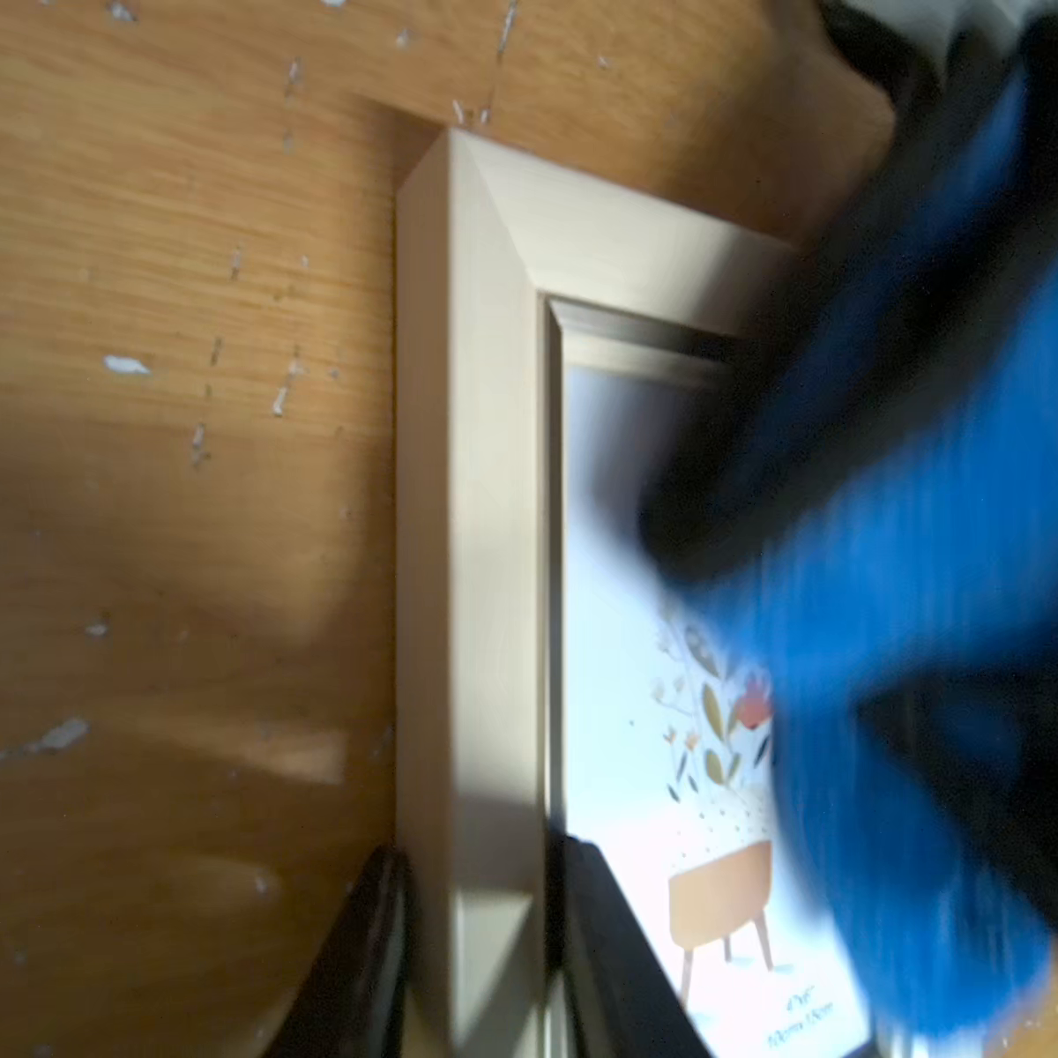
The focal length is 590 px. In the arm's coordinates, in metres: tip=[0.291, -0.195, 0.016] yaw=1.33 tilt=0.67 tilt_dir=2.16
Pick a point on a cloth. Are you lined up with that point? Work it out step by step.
Cloth: pixel (980, 549)
Where the gripper would land if lowered straight down: (462, 863)
Gap right in the picture: about 0.073 m
Gap up in the picture: about 0.047 m
Picture right, in the arm's axes = (cos(yaw), sin(yaw)) = (cos(1.33), sin(1.33)) = (0.238, 0.971)
Picture up, in the arm's axes = (-sin(yaw), cos(yaw)) = (-0.971, 0.238)
Move = gap right * picture right + gap up * picture up = 0.073 * (0.238, 0.971) + 0.047 * (-0.971, 0.238) = (-0.028, 0.082) m
Goal = tip + move = (0.291, -0.195) + (-0.028, 0.082) = (0.263, -0.113) m
Length of the move = sqrt((-0.028)^2 + 0.082^2) = 0.087 m
Lined up (within 0.02 m)? 0.087 >= 0.02, so no
